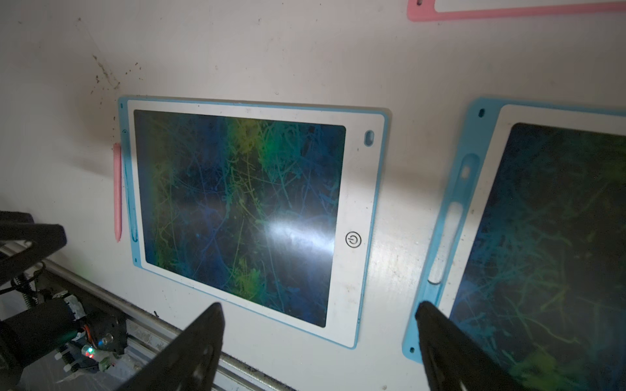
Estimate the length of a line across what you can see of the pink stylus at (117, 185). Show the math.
Actual size ≈ 12.2 cm
Edges: (117, 143), (117, 241)
Size in pixels = 241 - 143 = 98 px
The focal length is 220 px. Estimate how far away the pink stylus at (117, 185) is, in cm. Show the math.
Distance from the camera = focal length * actual size / size in pixels = 220 * 12.2 / 98 = 27.4 cm
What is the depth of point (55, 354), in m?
0.334
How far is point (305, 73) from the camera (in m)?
0.174
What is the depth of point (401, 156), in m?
0.160
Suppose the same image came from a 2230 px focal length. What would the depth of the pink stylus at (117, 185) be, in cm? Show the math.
Distance from the camera = focal length * actual size / size in pixels = 2230 * 12.2 / 98 = 277.6 cm
